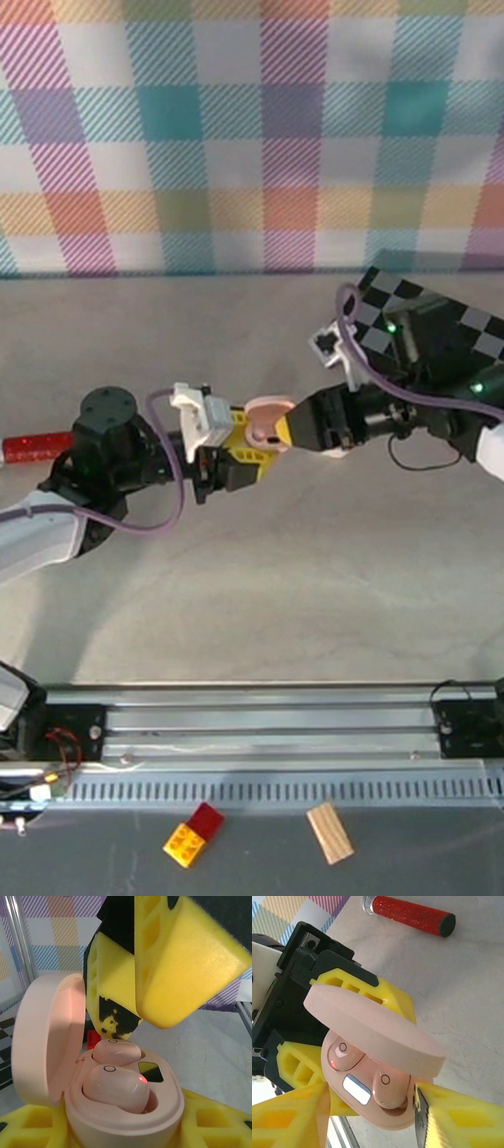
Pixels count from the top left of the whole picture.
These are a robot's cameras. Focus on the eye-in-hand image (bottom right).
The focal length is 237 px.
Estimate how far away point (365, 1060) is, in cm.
10.7
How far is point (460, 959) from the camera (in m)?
0.364
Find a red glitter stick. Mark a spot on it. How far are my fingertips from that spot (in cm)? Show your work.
Where the fingertips would meet: pixel (371, 1094), depth ≈ 9.3 cm
Red glitter stick: pixel (409, 913), depth ≈ 41.4 cm
Ahead = object depth − fingertip depth = 41.4 − 9.3 = 32.1 cm
Right of the fingertips ≈ 7.3 cm
Down from the fingertips ≈ -19.8 cm
Total distance = √(ahead² + right² + down²) = √(32.1² + 7.3² + (-19.8)²) = 38.4 cm
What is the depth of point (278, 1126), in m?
0.072
